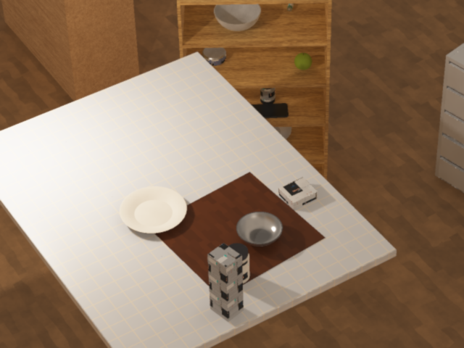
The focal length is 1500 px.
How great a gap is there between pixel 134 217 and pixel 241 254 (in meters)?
0.41

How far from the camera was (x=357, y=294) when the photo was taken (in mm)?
5305

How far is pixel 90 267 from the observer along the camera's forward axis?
4.19m

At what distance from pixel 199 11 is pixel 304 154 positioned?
679 millimetres

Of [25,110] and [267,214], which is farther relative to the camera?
[25,110]

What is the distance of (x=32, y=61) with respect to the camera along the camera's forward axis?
6321 mm

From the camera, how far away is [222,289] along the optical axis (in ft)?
12.98

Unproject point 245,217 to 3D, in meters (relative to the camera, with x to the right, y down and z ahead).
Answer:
(0.038, 0.122, 4.271)

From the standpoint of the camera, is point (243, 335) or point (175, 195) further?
point (243, 335)

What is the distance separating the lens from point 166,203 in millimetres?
4361

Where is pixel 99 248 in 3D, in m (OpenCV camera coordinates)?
(-0.373, 0.209, 4.242)

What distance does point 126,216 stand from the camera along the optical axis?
4.31 m

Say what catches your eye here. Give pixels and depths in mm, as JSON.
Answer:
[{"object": "bowl", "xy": [259, 228], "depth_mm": 4276}]

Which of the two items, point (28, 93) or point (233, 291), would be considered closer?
point (233, 291)

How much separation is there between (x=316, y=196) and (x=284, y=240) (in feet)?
0.64

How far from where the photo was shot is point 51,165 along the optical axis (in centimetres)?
450.1

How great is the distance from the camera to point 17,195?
4.41 metres

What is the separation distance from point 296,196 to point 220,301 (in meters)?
0.48
